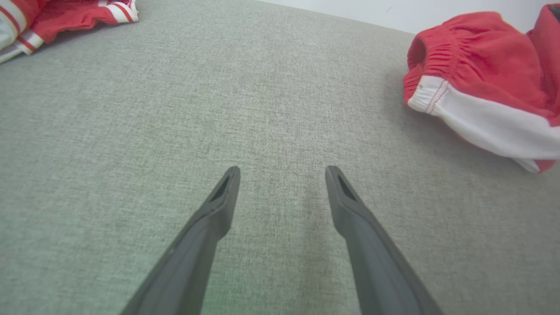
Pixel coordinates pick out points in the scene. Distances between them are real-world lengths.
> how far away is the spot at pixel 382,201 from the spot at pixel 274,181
0.068 m
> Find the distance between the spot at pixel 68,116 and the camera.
0.130 m
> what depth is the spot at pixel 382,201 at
0.130 m
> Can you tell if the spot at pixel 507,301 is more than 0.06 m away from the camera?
yep
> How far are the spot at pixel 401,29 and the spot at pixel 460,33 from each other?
0.482 m
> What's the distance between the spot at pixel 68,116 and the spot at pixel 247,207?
0.132 m
